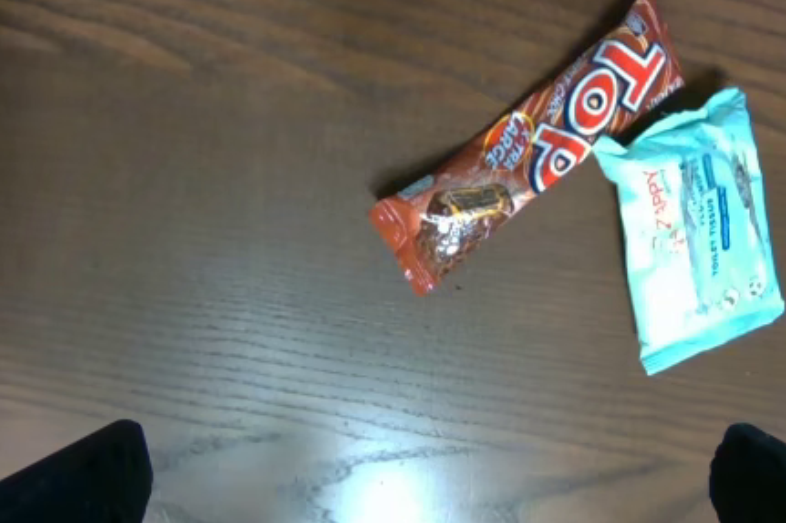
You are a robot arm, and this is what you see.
The TCP must translate sideways to align with the pale mint packet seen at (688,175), by twelve centimetres to the right.
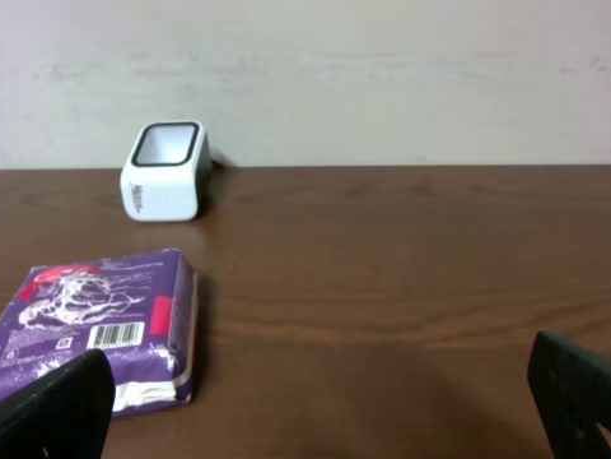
The TCP must translate sideways to align with the purple pack, by thirteen centimetres to the left.
